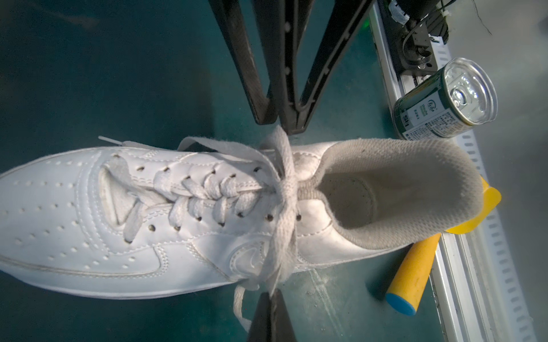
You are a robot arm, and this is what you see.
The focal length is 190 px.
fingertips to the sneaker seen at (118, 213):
Left by 3 inches, up by 1 inch and forward by 1 inch.
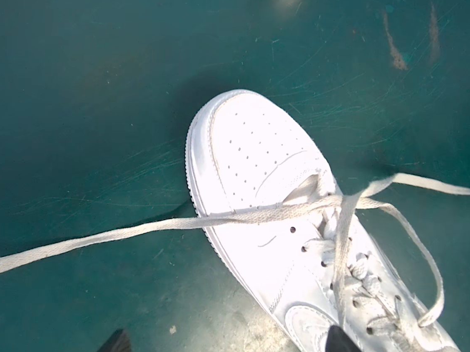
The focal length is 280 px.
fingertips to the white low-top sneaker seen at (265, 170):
Right by 1 inch, up by 0 inches and forward by 4 inches.
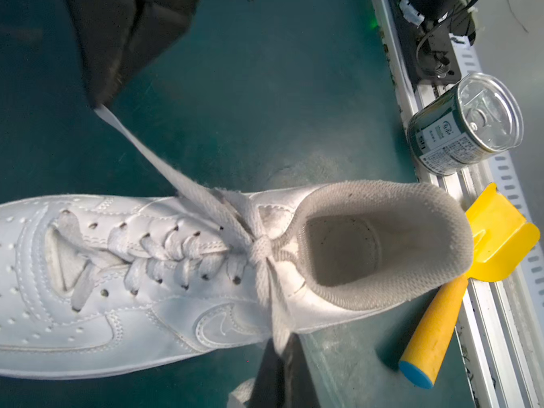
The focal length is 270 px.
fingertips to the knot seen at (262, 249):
Left by 0 inches, up by 1 inch and forward by 1 inch.
